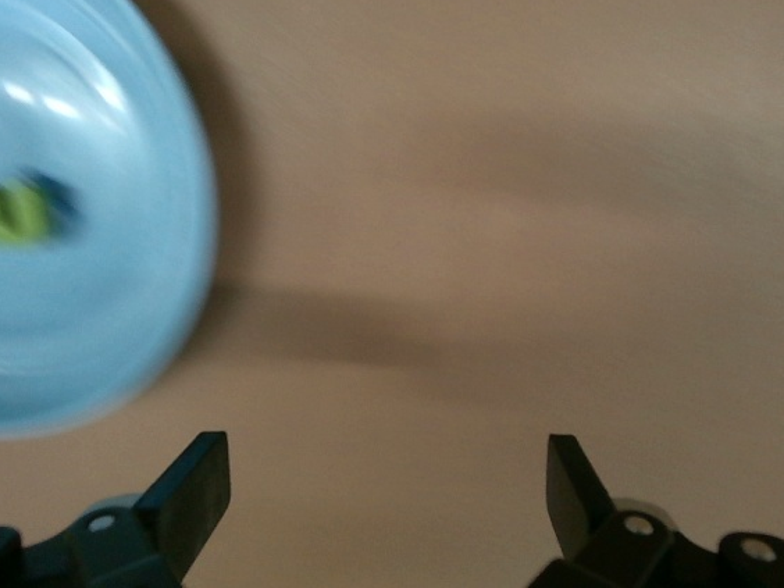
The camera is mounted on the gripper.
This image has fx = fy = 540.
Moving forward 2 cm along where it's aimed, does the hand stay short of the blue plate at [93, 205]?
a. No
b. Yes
b
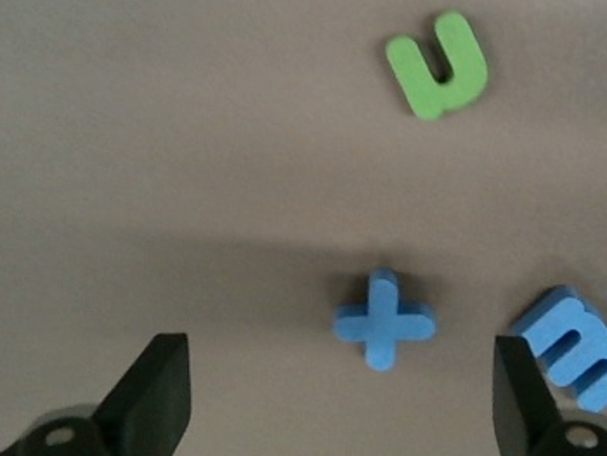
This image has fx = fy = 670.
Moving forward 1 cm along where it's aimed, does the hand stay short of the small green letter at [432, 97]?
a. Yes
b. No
a
